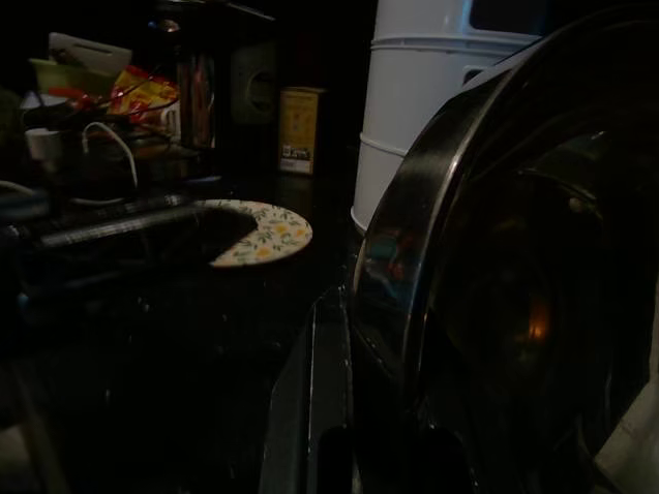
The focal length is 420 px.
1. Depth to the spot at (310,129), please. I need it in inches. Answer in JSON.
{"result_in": 27.6}
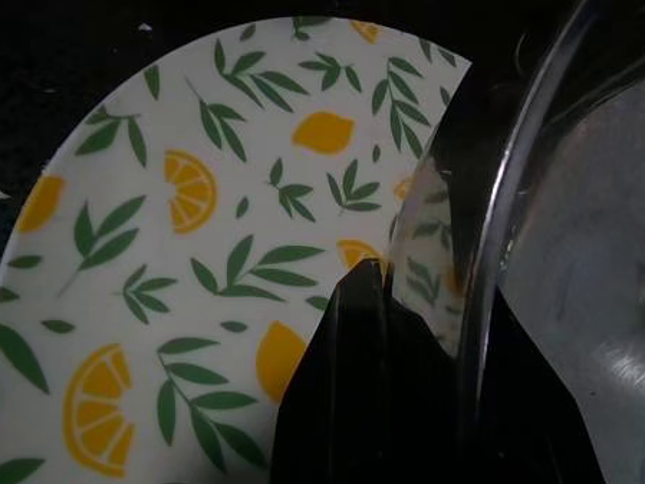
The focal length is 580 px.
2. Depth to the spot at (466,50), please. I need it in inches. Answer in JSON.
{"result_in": 7.9}
